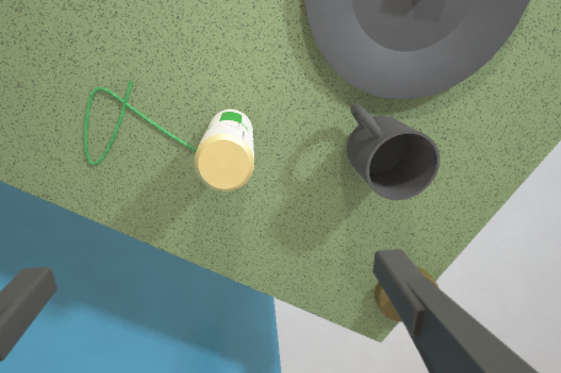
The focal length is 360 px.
How far must the end effector move forward until its tips are level with the plate seen at <409, 17>?
1: 22.7 centimeters 2: 45.5 centimeters 3: 32.1 centimeters
-> 3
Tell me the horizontal and vertical moves to align the end effector with point <90, 54>.
1: 15.5 centimeters left; 6.4 centimeters up 2: 15.5 centimeters left; 6.4 centimeters down 3: 15.5 centimeters right; 6.4 centimeters up 4: 15.5 centimeters right; 6.4 centimeters down
-> 1
What is the current distance between the fingertips and the mug seen at <394, 158>?
1: 59.2 centimeters 2: 25.2 centimeters 3: 16.5 centimeters 4: 38.7 centimeters
-> 4
Estimate the distance from the fingertips to the can seen at <226, 151>.
1: 60.7 centimeters 2: 34.8 centimeters 3: 20.0 centimeters 4: 11.5 centimeters
-> 3
How far to go forward till I'm level with point <90, 54>?
1: 57.8 centimeters 2: 33.7 centimeters
-> 2
Would moving the gripper 20 centimeters in its pointing direction leave it still before point <329, 109>?
1: Yes 2: No
-> 1
